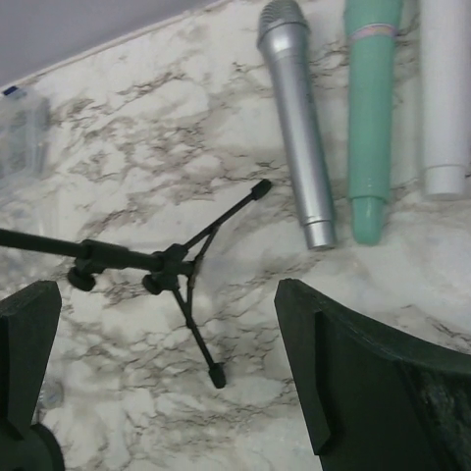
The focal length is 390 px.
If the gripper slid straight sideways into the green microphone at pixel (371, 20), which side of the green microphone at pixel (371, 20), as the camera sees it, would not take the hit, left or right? right
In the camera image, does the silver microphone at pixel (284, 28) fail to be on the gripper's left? yes
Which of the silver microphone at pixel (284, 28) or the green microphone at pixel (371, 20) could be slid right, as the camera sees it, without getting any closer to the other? the green microphone
